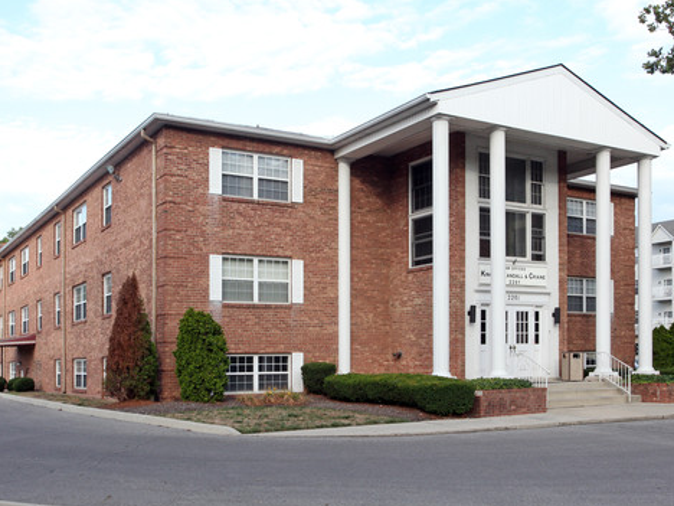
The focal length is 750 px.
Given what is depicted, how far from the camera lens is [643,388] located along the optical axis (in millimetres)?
20033

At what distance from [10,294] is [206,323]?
2560 cm

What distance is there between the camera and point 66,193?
90.8 ft

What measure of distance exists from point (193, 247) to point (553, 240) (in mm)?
10804

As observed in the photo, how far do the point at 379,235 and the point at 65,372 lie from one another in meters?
13.9

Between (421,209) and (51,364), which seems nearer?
(421,209)

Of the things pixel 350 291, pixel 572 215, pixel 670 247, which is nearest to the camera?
pixel 350 291

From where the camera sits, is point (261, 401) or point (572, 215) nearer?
point (261, 401)

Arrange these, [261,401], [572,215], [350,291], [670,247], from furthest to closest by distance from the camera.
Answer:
[670,247]
[572,215]
[350,291]
[261,401]

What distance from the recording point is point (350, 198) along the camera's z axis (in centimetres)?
2253

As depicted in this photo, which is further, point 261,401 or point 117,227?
point 117,227

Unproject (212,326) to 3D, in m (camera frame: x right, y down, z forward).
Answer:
(-3.13, 1.84, 18.68)

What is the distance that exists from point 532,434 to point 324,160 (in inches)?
436

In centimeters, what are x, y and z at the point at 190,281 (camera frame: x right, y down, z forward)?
(-390, 77, 1985)

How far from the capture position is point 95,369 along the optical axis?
81.4 ft

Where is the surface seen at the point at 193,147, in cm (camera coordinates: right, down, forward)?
(-387, -284, 2017)

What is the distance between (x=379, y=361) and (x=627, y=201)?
13001mm

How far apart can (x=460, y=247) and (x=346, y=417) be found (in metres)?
6.95

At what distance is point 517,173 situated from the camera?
22.7 metres

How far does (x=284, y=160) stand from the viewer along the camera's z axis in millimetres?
21635

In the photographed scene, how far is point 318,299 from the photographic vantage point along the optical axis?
2160cm

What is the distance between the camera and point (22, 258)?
37.5 meters

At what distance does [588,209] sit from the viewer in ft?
89.0
